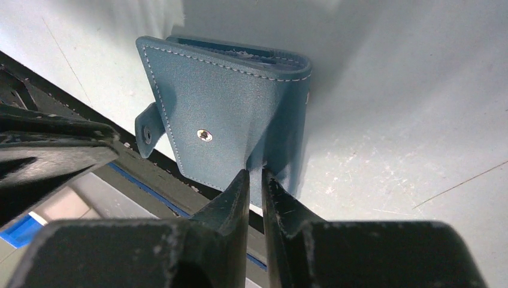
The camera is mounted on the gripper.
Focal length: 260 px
Please work out how wide the card holder is.
A. 39 mm
B. 73 mm
B. 73 mm
Give me the depth of the card holder.
A. 115 mm
B. 223 mm
C. 60 mm
D. 430 mm
A. 115 mm
